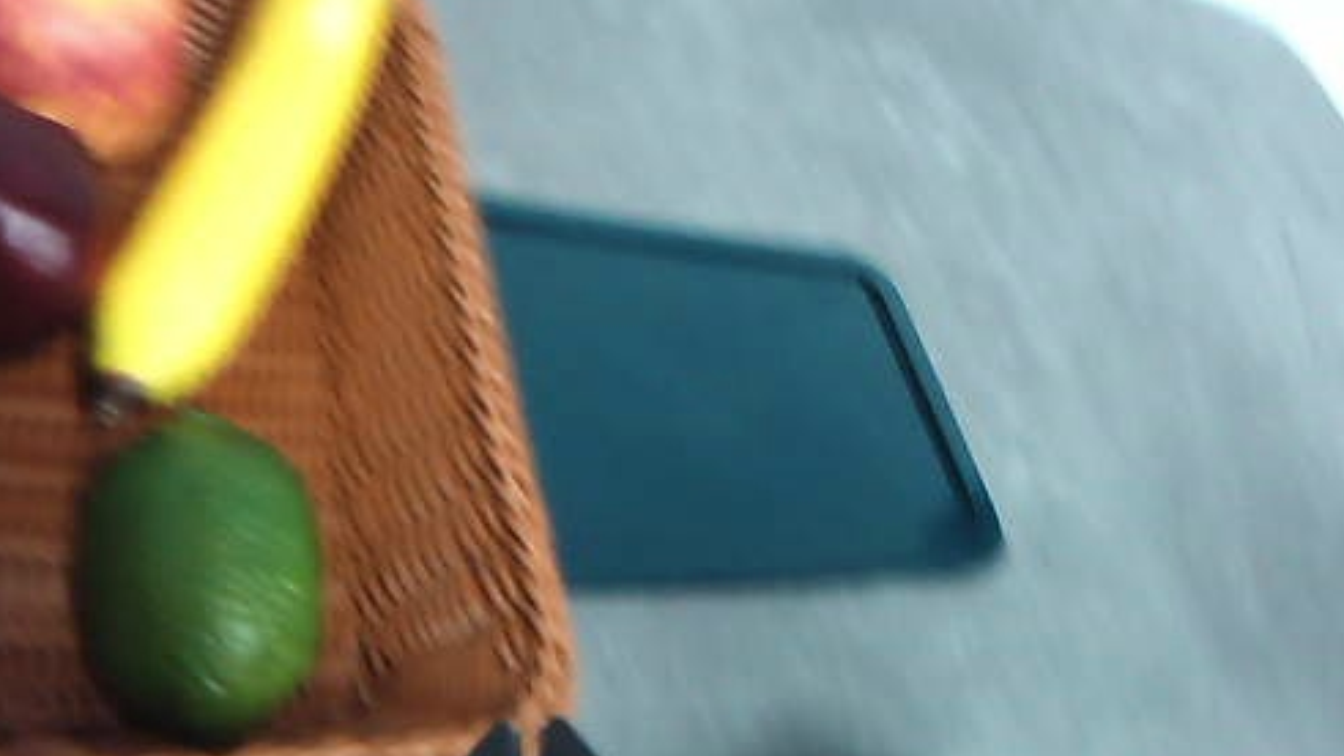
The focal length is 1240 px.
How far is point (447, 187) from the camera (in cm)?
37.9
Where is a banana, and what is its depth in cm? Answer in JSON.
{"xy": [253, 141], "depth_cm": 35.7}
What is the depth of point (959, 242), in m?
0.63
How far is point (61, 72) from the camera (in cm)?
32.8
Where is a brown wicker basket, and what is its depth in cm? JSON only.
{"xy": [461, 458], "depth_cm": 34.4}
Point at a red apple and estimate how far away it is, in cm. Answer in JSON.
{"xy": [56, 6], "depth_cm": 32.5}
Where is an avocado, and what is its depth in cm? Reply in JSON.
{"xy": [201, 576], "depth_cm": 27.9}
